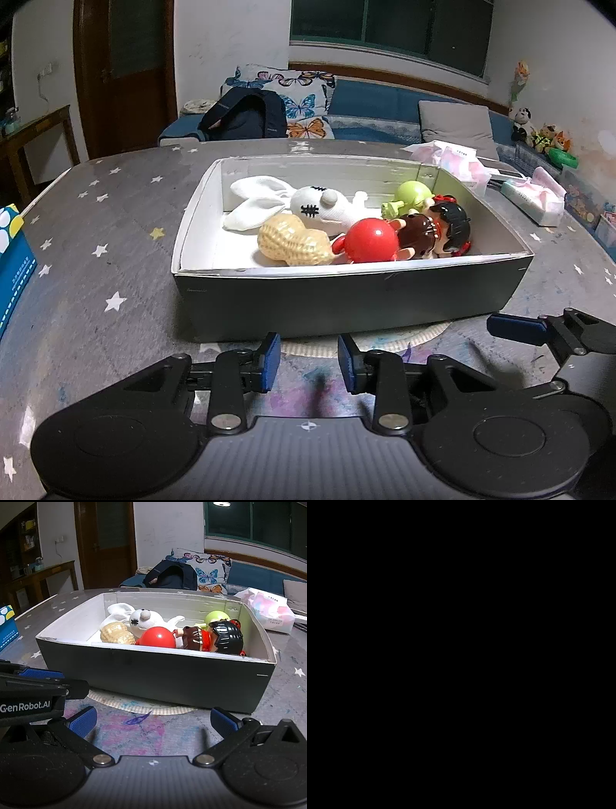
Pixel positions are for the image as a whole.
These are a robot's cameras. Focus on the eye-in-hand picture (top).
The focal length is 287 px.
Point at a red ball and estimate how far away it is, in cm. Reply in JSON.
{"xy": [372, 241], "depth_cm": 24.1}
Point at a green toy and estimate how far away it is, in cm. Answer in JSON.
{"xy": [413, 193], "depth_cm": 31.1}
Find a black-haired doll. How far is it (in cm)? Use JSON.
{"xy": [443, 229], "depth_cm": 25.7}
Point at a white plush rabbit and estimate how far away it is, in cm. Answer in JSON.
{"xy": [320, 210], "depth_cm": 27.4}
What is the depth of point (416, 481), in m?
0.041
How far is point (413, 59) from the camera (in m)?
1.953
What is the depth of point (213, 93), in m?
1.639
